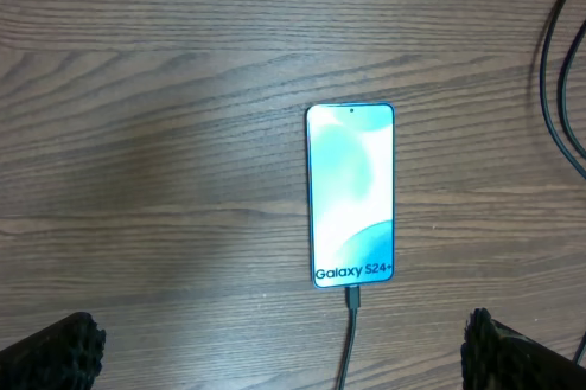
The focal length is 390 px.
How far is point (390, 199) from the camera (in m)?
0.336
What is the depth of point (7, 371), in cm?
6.6
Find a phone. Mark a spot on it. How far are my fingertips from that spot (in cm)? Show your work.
Where the fingertips would meet: pixel (283, 335), depth ≈ 9.5 cm
Phone: pixel (350, 127), depth ≈ 31.9 cm
Ahead = object depth − fingertip depth = 31.9 − 9.5 = 22.4 cm
Right of the fingertips ≈ 5.3 cm
Down from the fingertips ≈ -9.3 cm
Straight-line distance = √(ahead² + right² + down²) = √(22.4² + 5.3² + (-9.3)²) = 24.8 cm
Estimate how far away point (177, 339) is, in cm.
33.4
